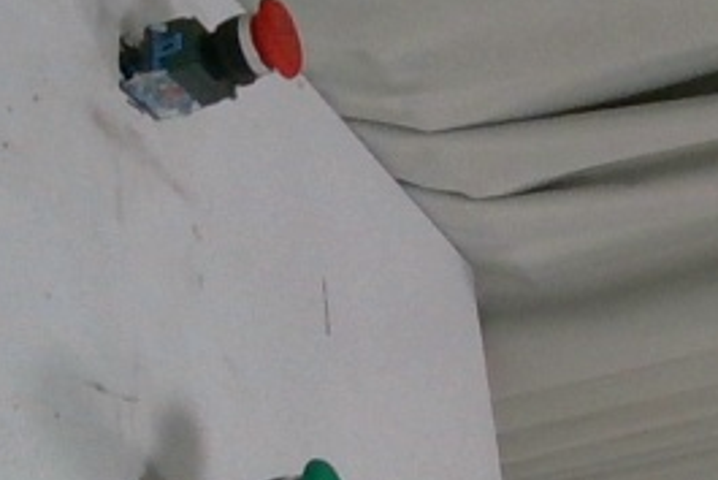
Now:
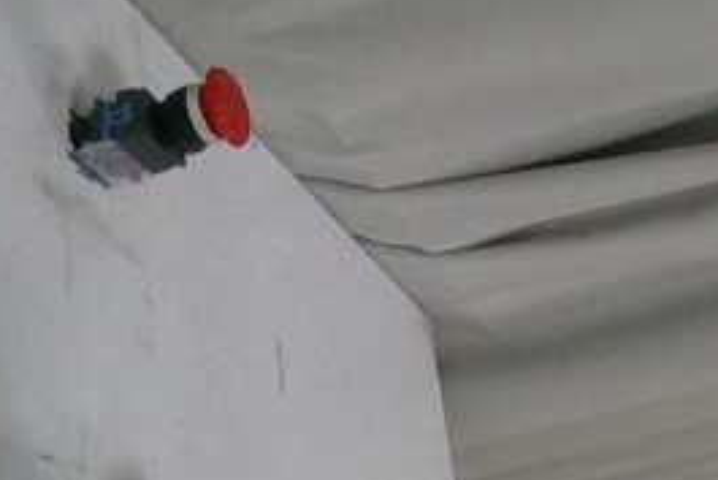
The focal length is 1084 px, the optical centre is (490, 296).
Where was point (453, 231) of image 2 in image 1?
[497, 177]
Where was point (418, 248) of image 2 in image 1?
[462, 193]
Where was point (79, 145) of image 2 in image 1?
[130, 75]
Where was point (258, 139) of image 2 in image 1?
[305, 77]
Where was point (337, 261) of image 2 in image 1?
[381, 205]
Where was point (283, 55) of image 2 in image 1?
out of view
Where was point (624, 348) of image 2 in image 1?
[667, 299]
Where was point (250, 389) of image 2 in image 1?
[296, 329]
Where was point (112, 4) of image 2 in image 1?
out of view
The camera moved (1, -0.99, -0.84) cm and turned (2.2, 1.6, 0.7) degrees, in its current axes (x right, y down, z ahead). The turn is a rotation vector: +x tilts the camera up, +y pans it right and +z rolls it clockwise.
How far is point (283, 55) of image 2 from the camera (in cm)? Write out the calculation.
Match in image 1: out of view, so can't triangulate
Depth ≈ 63.2 cm
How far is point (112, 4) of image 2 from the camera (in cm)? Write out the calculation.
Match in image 1: out of view, so can't triangulate
Depth ≈ 56.7 cm
